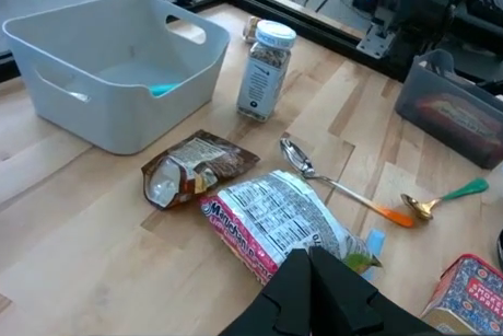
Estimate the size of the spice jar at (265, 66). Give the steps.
Actual size ~ 11.0 cm
Opposite edges: (252, 116), (278, 22)
Apparent size = sqrt((278 - 252)**2 + (116 - 22)**2) = 98 px
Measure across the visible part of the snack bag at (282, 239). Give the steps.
Actual size ~ 7.5 cm
Opposite edges: (250, 268), (322, 203)
Apparent size = sqrt((322 - 250)**2 + (268 - 203)**2) = 97 px
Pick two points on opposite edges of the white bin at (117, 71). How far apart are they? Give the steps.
Actual size ~ 20.4 cm
Opposite edges: (31, 96), (225, 50)
Apparent size = sqrt((225 - 31)**2 + (96 - 50)**2) = 199 px
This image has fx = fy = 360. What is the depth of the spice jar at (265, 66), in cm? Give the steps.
Distance from the camera = focal length * actual size / apparent size = 360 * 11.0 / 98 = 40.4 cm
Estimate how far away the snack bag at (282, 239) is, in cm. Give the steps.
Distance from the camera = focal length * actual size / apparent size = 360 * 7.5 / 97 = 27.8 cm
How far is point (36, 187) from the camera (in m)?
0.293
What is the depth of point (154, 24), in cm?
42.6
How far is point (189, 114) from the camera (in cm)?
41.6
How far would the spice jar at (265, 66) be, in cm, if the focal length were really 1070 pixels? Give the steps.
Distance from the camera = focal length * actual size / apparent size = 1070 * 11.0 / 98 = 120.1 cm
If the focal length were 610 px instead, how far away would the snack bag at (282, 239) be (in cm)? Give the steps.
Distance from the camera = focal length * actual size / apparent size = 610 * 7.5 / 97 = 47.2 cm
